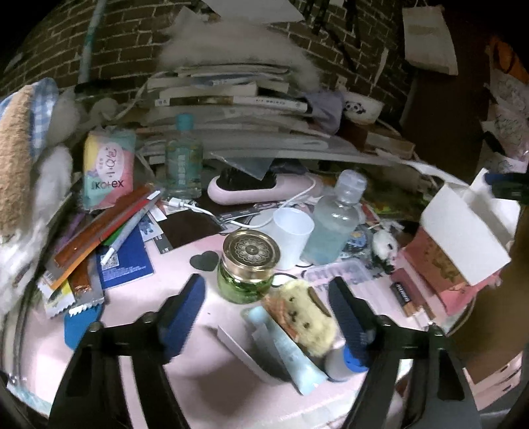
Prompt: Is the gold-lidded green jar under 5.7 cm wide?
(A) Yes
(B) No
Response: A

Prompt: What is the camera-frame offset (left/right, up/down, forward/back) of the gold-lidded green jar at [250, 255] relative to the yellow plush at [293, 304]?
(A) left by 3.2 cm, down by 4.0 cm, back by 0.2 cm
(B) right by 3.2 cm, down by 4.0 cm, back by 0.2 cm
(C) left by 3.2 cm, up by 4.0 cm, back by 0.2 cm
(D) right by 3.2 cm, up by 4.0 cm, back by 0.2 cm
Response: C

